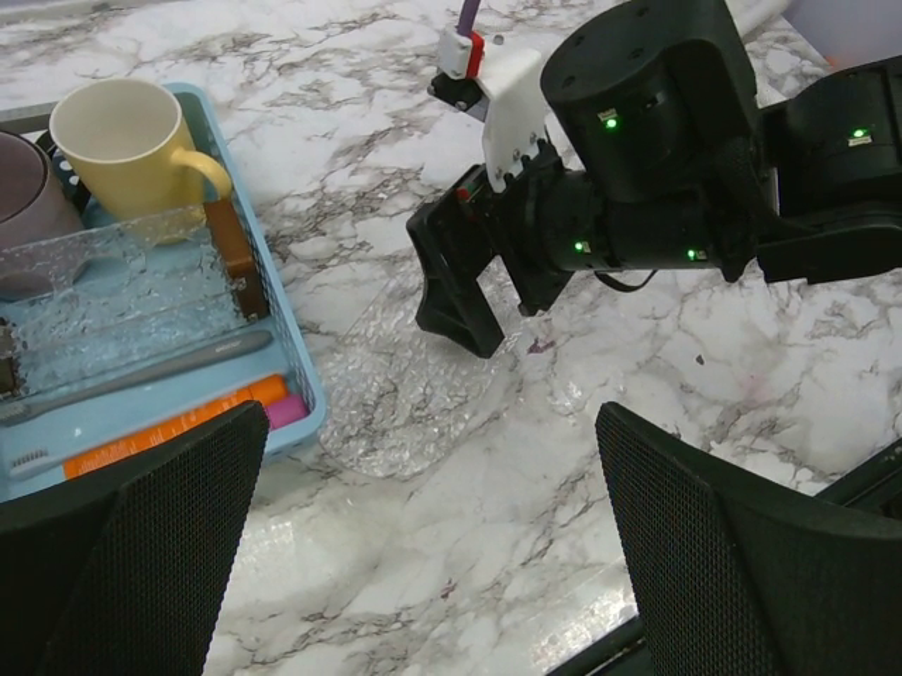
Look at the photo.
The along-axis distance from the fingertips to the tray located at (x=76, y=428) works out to one hundred sixteen millimetres.
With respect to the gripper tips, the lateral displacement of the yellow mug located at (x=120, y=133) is two hundred thirty-one millimetres to the left.
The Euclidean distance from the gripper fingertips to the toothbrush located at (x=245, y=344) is three hundred ten millimetres.
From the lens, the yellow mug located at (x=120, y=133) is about three hundred eighty-seven millimetres away.
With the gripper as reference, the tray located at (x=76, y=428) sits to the left.
